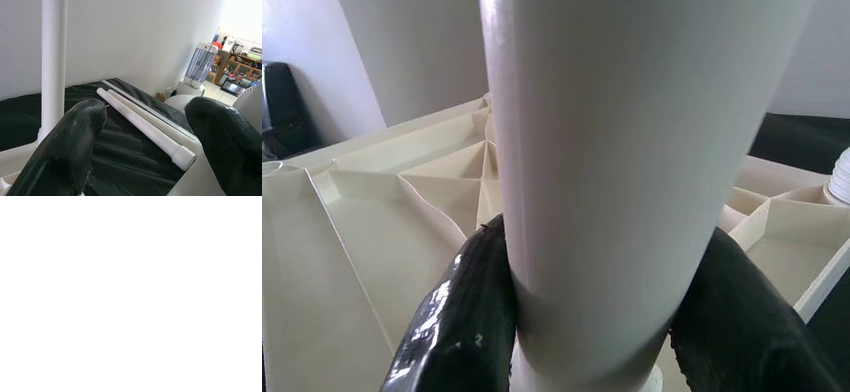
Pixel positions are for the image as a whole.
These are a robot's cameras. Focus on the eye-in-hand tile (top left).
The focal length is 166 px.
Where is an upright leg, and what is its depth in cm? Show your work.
Pixel: (53, 61)
Opposite edges: (42, 73), (64, 73)
Size in pixels = 64 − 42 = 22 px
Actual size ≈ 3.6 cm
Depth = focal length × actual size / size in pixels = 166 × 3.6 / 22 = 27.2 cm
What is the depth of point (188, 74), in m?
1.339
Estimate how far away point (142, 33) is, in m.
0.786
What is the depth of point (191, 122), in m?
0.093
